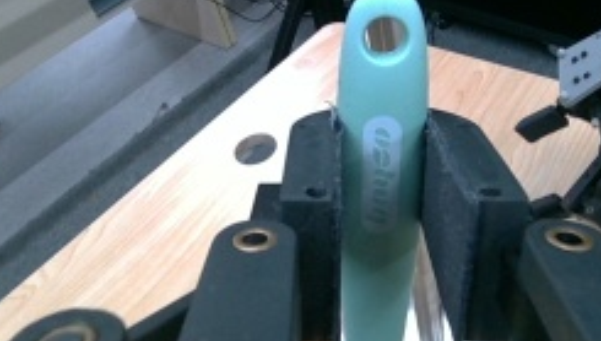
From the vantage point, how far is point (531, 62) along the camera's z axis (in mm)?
1521

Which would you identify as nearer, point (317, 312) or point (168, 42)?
point (317, 312)

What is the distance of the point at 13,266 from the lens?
1373 mm

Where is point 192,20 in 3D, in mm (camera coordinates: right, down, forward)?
(-378, -528, 1855)

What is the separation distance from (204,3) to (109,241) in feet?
4.368

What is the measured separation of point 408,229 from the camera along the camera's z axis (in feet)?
0.386

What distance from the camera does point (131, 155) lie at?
156.0 centimetres

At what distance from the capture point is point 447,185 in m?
0.088

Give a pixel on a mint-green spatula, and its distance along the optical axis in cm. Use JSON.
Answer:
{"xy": [383, 199], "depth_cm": 11.2}

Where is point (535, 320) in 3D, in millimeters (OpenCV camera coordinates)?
(31, 20, 71)

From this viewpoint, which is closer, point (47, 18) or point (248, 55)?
point (47, 18)

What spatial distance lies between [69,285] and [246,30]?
4.866 feet

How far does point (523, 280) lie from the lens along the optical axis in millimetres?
72

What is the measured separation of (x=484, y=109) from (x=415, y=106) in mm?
501

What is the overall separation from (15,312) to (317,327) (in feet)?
1.739

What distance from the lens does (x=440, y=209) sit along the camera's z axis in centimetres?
9.3

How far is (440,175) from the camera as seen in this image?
0.302ft

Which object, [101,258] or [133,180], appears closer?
[101,258]
